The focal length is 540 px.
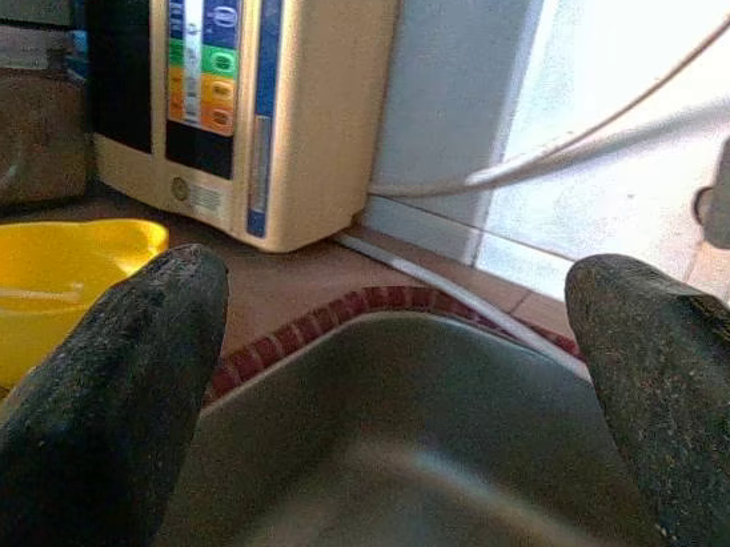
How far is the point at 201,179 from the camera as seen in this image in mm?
399

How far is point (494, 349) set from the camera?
0.390 meters

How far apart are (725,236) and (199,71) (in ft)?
1.176

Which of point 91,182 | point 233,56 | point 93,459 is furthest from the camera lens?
point 91,182

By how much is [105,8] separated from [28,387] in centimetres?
44.1

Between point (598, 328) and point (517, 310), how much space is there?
1.109 feet

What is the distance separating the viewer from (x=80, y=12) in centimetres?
42.5

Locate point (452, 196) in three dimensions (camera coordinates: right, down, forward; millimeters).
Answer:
(77, -69, 474)

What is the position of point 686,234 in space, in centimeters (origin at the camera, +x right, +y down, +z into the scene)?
(23.4, -2.8, 38.8)

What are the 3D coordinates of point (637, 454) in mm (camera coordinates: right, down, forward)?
(40, 27, 80)

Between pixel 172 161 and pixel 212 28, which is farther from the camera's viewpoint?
pixel 172 161

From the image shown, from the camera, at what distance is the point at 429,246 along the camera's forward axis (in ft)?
1.634

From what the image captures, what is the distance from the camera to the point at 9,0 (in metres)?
0.390

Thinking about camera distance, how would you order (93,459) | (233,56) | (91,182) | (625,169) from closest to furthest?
1. (93,459)
2. (233,56)
3. (625,169)
4. (91,182)

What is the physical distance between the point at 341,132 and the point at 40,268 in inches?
8.87

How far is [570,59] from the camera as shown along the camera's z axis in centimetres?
39.8

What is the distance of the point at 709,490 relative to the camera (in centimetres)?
6.6

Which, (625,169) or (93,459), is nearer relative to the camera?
(93,459)

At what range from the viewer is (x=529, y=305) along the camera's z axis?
0.432 m

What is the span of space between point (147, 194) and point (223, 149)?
0.319 ft

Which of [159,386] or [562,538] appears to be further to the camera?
[562,538]

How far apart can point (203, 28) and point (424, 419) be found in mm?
334

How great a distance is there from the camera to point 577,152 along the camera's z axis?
16.18 inches
